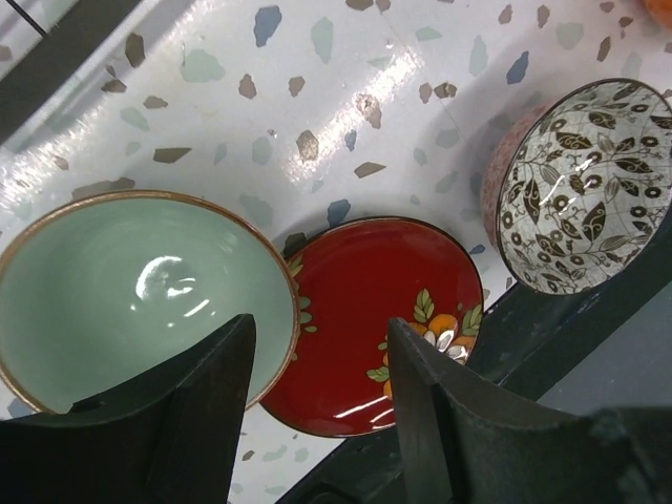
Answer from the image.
Input: Please estimate the fingertips' distance from the black-white patterned bowl at (582, 188). [cm] Digits only.
Output: 21.0
Input: Quick check: fingertips to the pale green bowl at (120, 278), along the approach axis, how far? [cm] Digits only.
Output: 5.1
Input: Tell me the sideways offset of the pale green bowl at (120, 278) relative to the end effector. [cm] Digits only. Use signs: + is right.
Output: -10.6
